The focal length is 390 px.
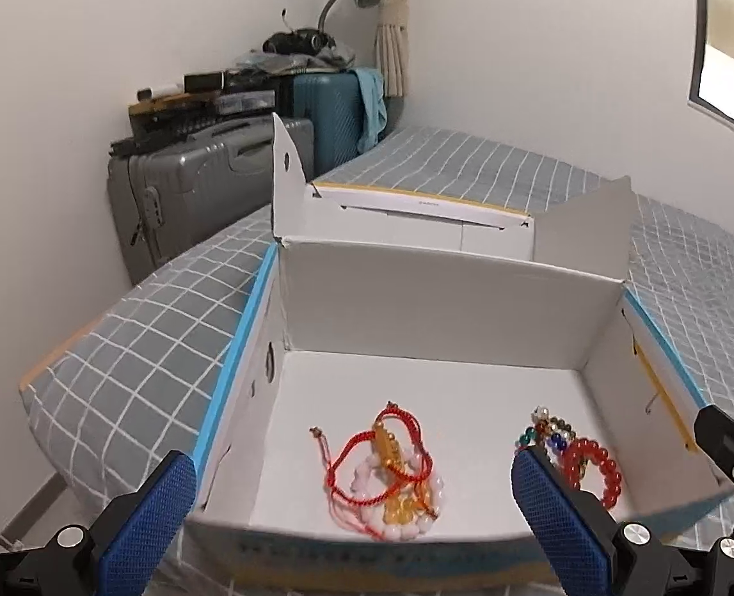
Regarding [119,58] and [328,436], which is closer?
[328,436]

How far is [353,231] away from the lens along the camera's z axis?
1.769 feet

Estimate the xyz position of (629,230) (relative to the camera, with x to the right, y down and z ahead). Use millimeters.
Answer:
(265, -77, 332)

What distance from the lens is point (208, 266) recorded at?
48.4 centimetres

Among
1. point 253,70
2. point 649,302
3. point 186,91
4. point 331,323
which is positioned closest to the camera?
point 331,323

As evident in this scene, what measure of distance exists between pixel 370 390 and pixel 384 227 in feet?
0.882

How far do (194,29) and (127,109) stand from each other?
27.2cm

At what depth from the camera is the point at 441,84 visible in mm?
1196

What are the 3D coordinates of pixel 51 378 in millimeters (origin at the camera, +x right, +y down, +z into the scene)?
(-365, 80, 341)

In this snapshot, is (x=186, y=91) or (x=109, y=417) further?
(x=186, y=91)

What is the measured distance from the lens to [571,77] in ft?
3.275

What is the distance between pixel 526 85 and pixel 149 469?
1.366m

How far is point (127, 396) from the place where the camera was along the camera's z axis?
30.4 centimetres

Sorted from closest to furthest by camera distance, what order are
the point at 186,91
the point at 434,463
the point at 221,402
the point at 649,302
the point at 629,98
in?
the point at 221,402 < the point at 434,463 < the point at 649,302 < the point at 186,91 < the point at 629,98

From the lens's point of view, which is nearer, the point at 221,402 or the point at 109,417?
the point at 221,402

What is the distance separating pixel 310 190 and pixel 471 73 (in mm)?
955

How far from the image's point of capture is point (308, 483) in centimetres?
26.2

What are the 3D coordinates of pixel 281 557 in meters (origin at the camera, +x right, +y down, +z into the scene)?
(-0.039, 0.117, 0.148)

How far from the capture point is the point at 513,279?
1.086 feet

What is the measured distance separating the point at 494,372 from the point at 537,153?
107.7 cm

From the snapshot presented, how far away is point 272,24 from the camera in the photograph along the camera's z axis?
3.112 ft

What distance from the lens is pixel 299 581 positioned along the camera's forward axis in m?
0.183

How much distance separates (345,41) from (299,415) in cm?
132.0
